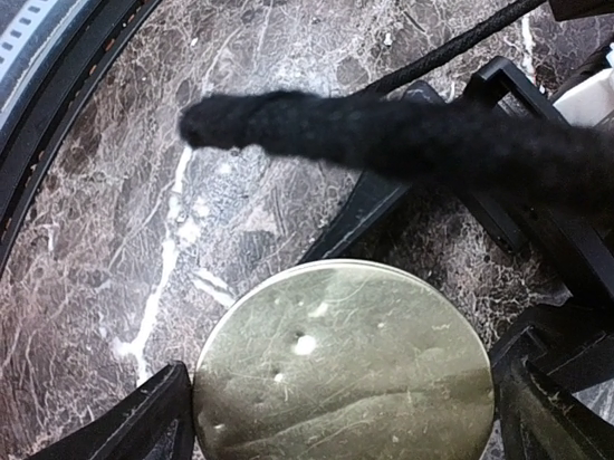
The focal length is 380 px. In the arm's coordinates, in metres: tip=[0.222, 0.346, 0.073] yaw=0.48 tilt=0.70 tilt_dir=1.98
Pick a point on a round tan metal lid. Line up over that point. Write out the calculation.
Round tan metal lid: pixel (343, 358)
Going straight down, the gripper lands at: (347, 386)
Offset right in the image ≈ -0.001 m
Offset up in the image ≈ 0.009 m
Image right, in the arm's axes = (cos(yaw), sin(yaw)) = (cos(0.48), sin(0.48)) = (0.887, 0.462)
Image up, in the arm's axes = (-sin(yaw), cos(yaw)) = (-0.462, 0.887)
Move = offset right * image right + offset up * image up = -0.001 * (0.887, 0.462) + 0.009 * (-0.462, 0.887) = (-0.005, 0.008) m
Target = tip + move = (0.222, 0.346) + (-0.005, 0.008) = (0.217, 0.354) m
Distance to move = sqrt((-0.005)^2 + 0.008^2) = 0.009 m
Lined up before moving (within 0.02 m)? 0.009 < 0.02, so yes
